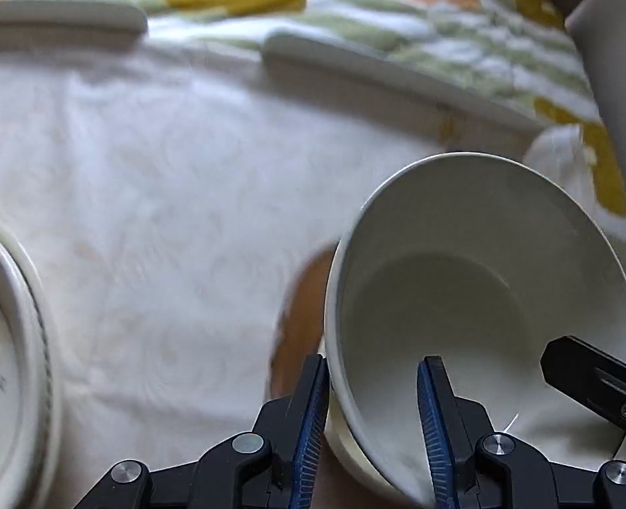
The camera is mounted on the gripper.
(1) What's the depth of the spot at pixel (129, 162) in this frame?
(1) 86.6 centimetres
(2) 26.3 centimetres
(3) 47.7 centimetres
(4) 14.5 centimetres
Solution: 2
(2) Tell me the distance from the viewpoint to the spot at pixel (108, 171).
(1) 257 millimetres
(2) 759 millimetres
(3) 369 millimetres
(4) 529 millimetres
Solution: 1
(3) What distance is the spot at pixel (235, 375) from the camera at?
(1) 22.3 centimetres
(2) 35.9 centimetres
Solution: 1
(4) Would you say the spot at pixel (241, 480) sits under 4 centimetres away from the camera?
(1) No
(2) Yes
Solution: 1
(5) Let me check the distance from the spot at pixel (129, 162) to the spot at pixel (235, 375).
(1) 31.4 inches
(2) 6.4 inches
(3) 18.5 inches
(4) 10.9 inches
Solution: 2
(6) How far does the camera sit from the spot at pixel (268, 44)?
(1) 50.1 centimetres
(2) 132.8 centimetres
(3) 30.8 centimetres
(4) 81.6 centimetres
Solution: 3
